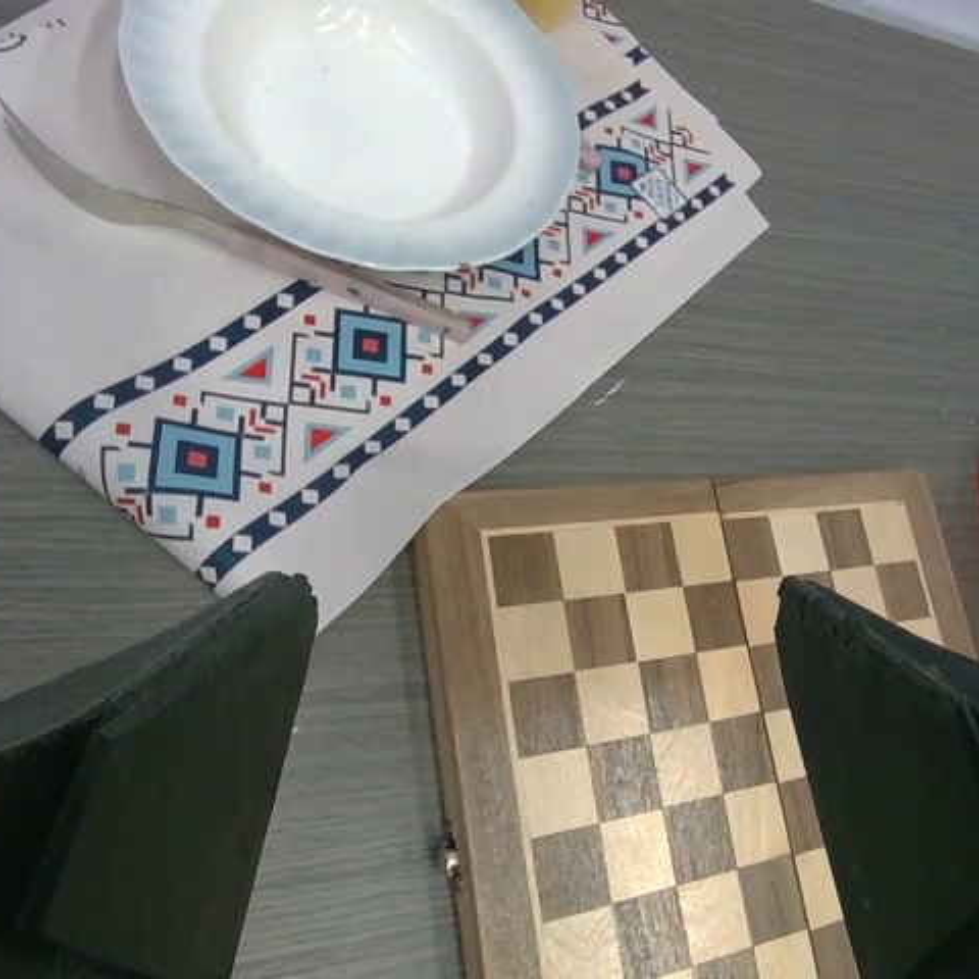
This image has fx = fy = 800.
**If the gripper moves 1 cm in the direction it points, is it still short of the board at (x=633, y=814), or not? (yes/no)**
Yes

**Looking at the gripper, is the board off to its left or its right?**
It's right for the board.

